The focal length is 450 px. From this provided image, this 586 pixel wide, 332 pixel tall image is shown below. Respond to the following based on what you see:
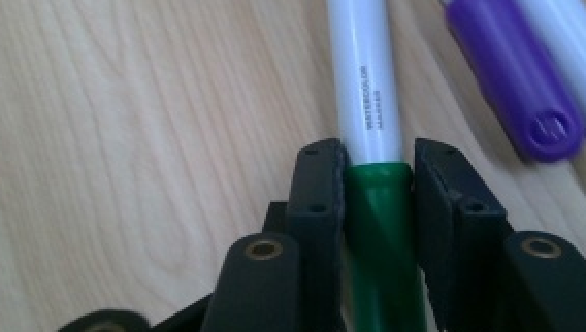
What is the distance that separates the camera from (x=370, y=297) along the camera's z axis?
8.7 cm

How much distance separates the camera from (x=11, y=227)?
0.115 m

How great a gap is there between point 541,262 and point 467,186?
0.057ft

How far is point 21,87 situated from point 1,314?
5.5cm

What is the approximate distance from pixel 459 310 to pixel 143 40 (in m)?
0.100

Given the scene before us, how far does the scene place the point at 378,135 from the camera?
0.088m

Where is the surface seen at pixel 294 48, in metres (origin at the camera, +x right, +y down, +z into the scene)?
(0.001, -0.031, 0.118)

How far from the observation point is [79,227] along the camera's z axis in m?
0.115

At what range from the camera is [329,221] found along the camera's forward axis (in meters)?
0.071

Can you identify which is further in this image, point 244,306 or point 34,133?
point 34,133

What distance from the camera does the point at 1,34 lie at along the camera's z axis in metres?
0.123

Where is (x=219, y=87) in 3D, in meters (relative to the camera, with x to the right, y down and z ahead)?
(-0.019, -0.020, 0.118)

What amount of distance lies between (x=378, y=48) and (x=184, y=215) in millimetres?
62

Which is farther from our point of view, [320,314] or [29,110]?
[29,110]

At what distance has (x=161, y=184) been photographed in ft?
0.377

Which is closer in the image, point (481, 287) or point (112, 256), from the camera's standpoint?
point (481, 287)

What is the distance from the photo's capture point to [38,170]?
0.117 meters
